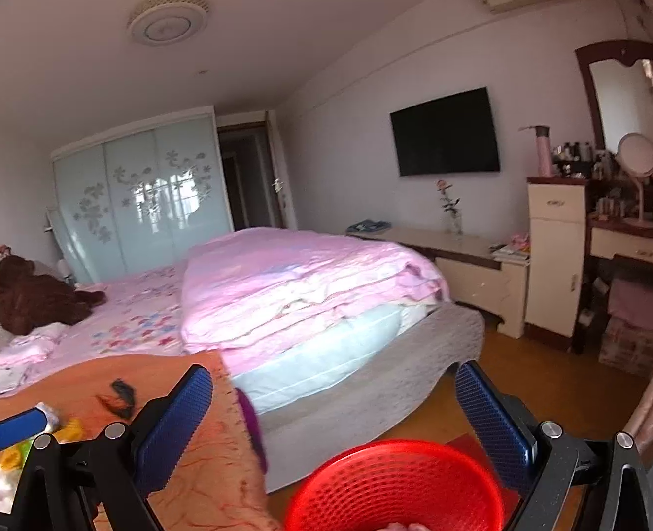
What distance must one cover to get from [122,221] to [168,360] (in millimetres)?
3495

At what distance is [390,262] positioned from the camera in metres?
1.004

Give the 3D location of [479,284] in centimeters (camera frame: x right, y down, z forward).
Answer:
(80.3, 9.0, 145.6)

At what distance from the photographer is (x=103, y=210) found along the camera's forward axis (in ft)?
9.620

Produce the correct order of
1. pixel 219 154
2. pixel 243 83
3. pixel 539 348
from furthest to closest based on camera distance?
pixel 219 154 → pixel 243 83 → pixel 539 348

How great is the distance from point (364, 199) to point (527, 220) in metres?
1.645

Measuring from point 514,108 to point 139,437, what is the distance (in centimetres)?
192.9

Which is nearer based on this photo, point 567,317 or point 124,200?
point 567,317

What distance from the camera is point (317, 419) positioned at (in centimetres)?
76.6

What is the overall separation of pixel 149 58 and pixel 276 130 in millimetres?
2437

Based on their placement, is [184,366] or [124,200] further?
[124,200]

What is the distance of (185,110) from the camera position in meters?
3.142

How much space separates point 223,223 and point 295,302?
123.25 inches

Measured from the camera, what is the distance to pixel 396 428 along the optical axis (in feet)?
3.059

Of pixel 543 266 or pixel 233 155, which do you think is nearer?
pixel 543 266

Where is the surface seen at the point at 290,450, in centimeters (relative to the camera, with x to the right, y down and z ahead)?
(-10.5, 51.8, 73.6)

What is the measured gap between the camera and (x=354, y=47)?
230.5 cm

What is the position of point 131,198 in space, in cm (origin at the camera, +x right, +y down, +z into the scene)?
(-237.8, -85.1, 309.5)

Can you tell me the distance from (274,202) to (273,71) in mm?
1845

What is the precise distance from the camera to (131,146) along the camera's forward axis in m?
2.973

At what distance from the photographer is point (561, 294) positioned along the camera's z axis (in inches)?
41.39

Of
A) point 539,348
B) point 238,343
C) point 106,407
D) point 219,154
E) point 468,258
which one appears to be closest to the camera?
point 106,407

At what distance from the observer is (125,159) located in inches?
117.05
